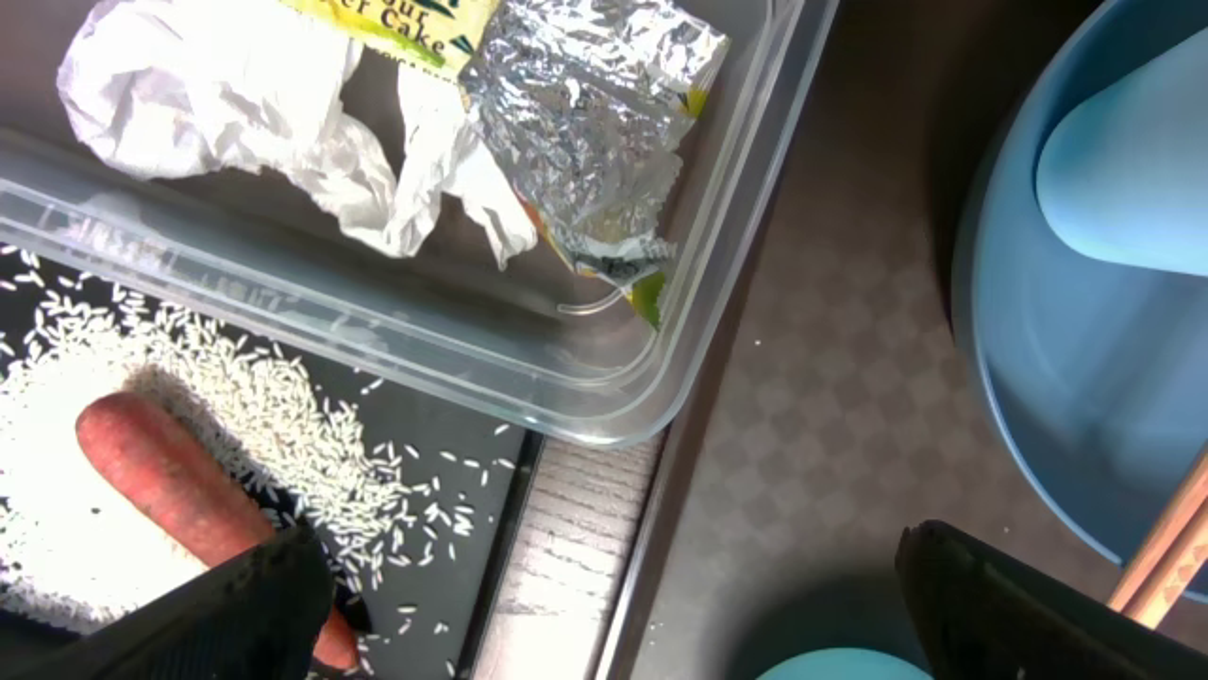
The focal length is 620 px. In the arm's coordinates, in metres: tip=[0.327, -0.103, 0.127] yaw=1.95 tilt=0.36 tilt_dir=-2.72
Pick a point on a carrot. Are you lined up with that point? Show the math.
Carrot: at (144, 452)
Going straight down, the gripper lands at: (610, 396)
Offset right in the image ~ -0.164 m
Offset up in the image ~ -0.019 m
Image right, in the arm's axes = (cos(yaw), sin(yaw)) = (cos(1.95), sin(1.95)) = (-0.370, 0.929)
Image up, in the arm's axes = (-sin(yaw), cos(yaw)) = (-0.929, -0.370)
Move = offset right * image right + offset up * image up = -0.164 * (-0.370, 0.929) + (-0.019) * (-0.929, -0.370) = (0.078, -0.145) m
Goal = tip + move = (0.327, -0.103) + (0.078, -0.145) = (0.405, -0.248) m
Distance to move = sqrt(0.078**2 + (-0.145)**2) = 0.165 m
Lined up (within 0.02 m)? 0.165 >= 0.02, so no
